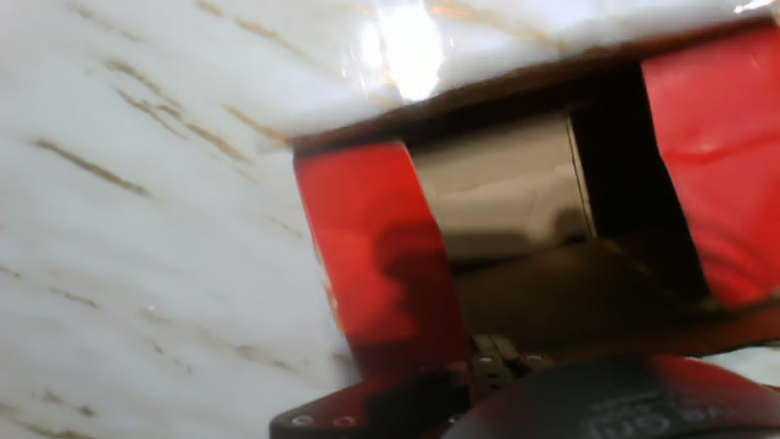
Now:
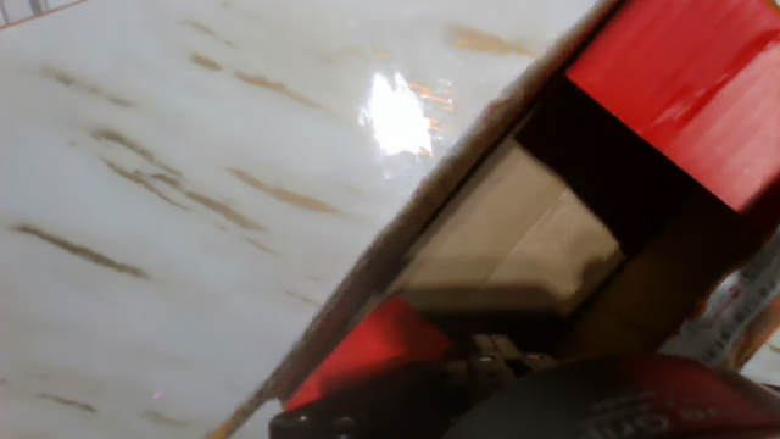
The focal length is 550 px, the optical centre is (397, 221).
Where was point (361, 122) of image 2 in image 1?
[343, 73]
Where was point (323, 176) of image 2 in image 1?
[307, 119]
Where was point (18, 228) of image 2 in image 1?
[37, 143]
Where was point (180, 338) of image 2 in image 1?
[175, 250]
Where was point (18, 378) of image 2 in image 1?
[32, 273]
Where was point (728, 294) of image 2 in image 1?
moved
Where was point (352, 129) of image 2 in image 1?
[334, 79]
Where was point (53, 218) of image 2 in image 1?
[67, 137]
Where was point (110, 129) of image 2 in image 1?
[121, 61]
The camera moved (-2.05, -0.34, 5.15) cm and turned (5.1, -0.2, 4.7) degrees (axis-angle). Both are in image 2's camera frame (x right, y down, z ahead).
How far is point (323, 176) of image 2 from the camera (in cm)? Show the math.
Same point in image 1: (307, 119)
Lens distortion: small
Without the rotation = (307, 119) rotated by (-5.1, 0.2, -4.7) degrees = (304, 176)
Shift in x = 304 - 323 = -19 px
Pixels from centre = 304 - 397 = -93 px
Depth = (focal length * move right - pixels from centre * move ahead) / shift = (550 * (-2.05) - (-93) * 5.15) / (-19) = (-1127.5 - (-478.95)) / (-19) = -648.55 / (-19) = 34.1 cm
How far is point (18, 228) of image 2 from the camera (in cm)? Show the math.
Same point in image 1: (37, 143)
Lens distortion: small
Without the rotation = (37, 143) rotated by (-5.1, 0.2, -4.7) degrees = (39, 222)
Shift in x = 39 - 18 = 21 px
Pixels from centre = 39 - 397 = -358 px
Depth = (focal length * move right - pixels from centre * move ahead) / shift = (550 * (-2.05) - (-358) * 5.15) / 21 = (-1127.5 - (-1843.7)) / 21 = 716.2 / 21 = 34.1 cm
